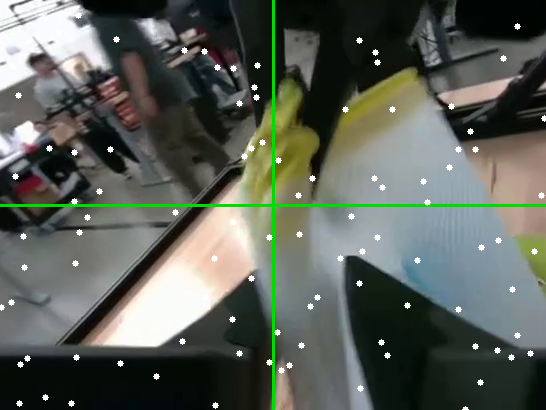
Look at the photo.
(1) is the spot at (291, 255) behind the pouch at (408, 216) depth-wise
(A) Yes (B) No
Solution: (B)
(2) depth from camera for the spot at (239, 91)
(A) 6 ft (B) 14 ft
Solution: (B)
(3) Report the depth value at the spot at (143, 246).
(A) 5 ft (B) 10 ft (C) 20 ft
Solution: (B)
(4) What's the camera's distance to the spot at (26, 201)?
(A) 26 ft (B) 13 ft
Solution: (B)
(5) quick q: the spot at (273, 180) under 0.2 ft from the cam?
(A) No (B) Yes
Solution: (A)
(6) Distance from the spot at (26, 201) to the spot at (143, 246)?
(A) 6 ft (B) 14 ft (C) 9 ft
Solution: (A)
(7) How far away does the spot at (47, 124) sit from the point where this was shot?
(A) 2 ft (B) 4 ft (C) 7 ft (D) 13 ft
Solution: (D)
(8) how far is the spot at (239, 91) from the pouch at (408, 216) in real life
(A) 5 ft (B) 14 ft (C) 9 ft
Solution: (B)
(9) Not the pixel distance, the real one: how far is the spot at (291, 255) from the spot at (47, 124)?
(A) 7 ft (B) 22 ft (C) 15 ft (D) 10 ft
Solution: (C)
